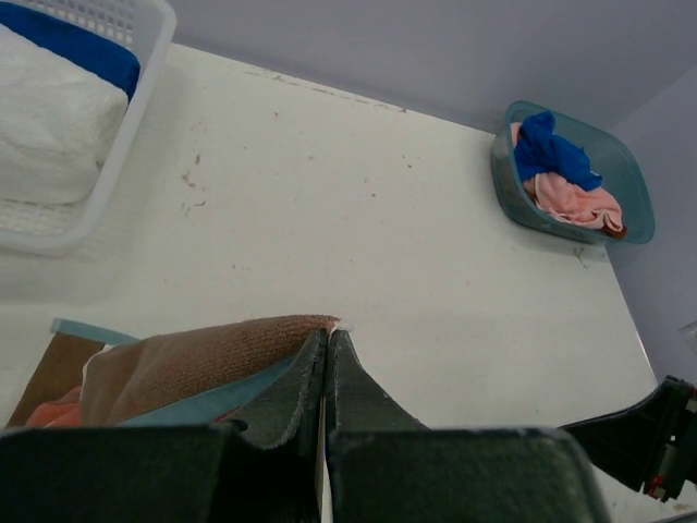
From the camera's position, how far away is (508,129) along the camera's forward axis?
739 mm

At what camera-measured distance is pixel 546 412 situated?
0.615 m

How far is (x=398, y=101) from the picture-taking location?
778 millimetres

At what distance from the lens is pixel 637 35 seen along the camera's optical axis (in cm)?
70.6

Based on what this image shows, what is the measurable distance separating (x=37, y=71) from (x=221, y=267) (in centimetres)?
25.4

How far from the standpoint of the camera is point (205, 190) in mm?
531

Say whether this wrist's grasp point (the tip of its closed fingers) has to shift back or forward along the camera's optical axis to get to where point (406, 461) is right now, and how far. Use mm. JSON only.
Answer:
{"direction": "back", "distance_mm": 116}

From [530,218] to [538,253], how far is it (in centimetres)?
7.6

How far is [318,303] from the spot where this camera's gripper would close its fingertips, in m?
0.387

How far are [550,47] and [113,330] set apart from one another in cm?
77.0

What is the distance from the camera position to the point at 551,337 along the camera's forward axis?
0.685 m

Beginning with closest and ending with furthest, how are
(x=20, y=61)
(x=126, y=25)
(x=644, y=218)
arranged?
(x=20, y=61) < (x=126, y=25) < (x=644, y=218)

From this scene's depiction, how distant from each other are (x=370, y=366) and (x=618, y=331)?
51.7 cm

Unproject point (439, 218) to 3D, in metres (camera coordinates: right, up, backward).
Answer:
(0.136, 0.076, -0.689)

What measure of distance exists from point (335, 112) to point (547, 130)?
1.309ft

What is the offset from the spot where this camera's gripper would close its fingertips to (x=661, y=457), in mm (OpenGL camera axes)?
(261, -134, -199)

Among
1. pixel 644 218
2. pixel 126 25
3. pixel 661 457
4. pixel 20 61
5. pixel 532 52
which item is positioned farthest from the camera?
pixel 644 218

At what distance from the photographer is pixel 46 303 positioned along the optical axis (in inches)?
16.04

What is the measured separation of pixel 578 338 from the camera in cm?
71.2

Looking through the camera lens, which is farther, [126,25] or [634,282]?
[634,282]

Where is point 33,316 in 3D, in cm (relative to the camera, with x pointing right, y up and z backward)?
(-30.6, -4.9, -39.8)

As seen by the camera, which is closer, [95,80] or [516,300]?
[95,80]

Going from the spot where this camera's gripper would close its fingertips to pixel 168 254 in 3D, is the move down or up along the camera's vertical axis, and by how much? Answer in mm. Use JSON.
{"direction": "up", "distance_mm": 36}

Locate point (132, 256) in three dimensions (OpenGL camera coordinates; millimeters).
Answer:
(-243, 9, -460)

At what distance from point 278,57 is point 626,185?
733 millimetres

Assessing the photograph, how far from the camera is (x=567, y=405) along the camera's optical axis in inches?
25.11
